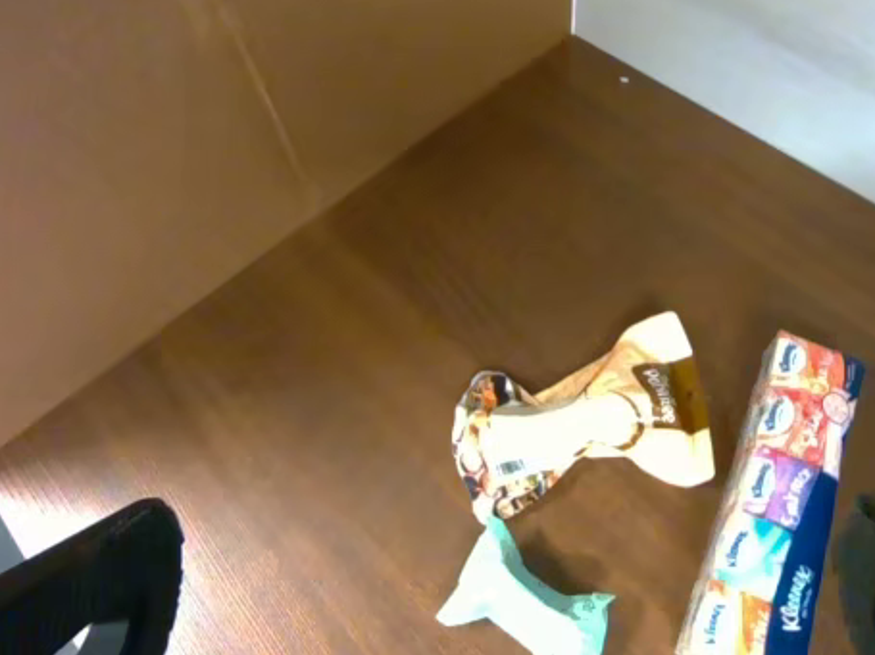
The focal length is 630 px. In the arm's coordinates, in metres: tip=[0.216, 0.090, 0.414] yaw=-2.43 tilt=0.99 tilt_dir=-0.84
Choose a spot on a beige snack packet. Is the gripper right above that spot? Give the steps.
Beige snack packet: at (622, 410)
Where the gripper would land: (540, 651)
Error right in the picture ≈ 0.066 m
Error up in the picture ≈ 0.176 m
Picture right, in the arm's axes = (cos(yaw), sin(yaw)) = (cos(-2.43), sin(-2.43)) = (-0.757, -0.653)
Picture up, in the arm's axes = (-sin(yaw), cos(yaw)) = (0.653, -0.757)
Move = error right × picture right + error up × picture up = 0.066 × (-0.757, -0.653) + 0.176 × (0.653, -0.757) = (0.065, -0.176) m
Goal = tip + move = (0.216, 0.090) + (0.065, -0.176) = (0.281, -0.086) m
Distance to move = √(0.065² + (-0.176)²) = 0.188 m
Lined up (within 0.02 m)? 0.188 ≥ 0.02, so no
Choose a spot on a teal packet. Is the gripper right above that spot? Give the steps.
Teal packet: at (554, 621)
Where the gripper would land: (540, 651)
Error right in the picture ≈ 0.010 m
Error up in the picture ≈ 0.016 m
Picture right, in the arm's axes = (cos(yaw), sin(yaw)) = (cos(-2.43), sin(-2.43)) = (-0.757, -0.653)
Picture up, in the arm's axes = (-sin(yaw), cos(yaw)) = (0.653, -0.757)
Move = error right × picture right + error up × picture up = 0.010 × (-0.757, -0.653) + 0.016 × (0.653, -0.757) = (0.003, -0.019) m
Goal = tip + move = (0.216, 0.090) + (0.003, -0.019) = (0.219, 0.071) m
Distance to move = √(0.003² + (-0.019)²) = 0.019 m
Lined up (within 0.02 m)? 0.019 < 0.02, so yes
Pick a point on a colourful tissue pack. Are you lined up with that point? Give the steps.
Colourful tissue pack: at (758, 582)
Where the gripper would land: (540, 651)
Error right in the picture ≈ 0.152 m
Error up in the picture ≈ 0.041 m
Picture right, in the arm's axes = (cos(yaw), sin(yaw)) = (cos(-2.43), sin(-2.43)) = (-0.757, -0.653)
Picture up, in the arm's axes = (-sin(yaw), cos(yaw)) = (0.653, -0.757)
Move = error right × picture right + error up × picture up = 0.152 × (-0.757, -0.653) + 0.041 × (0.653, -0.757) = (-0.088, -0.130) m
Goal = tip + move = (0.216, 0.090) + (-0.088, -0.130) = (0.128, -0.040) m
Distance to move = √((-0.088)² + (-0.130)²) = 0.157 m
Lined up (within 0.02 m)? 0.157 ≥ 0.02, so no
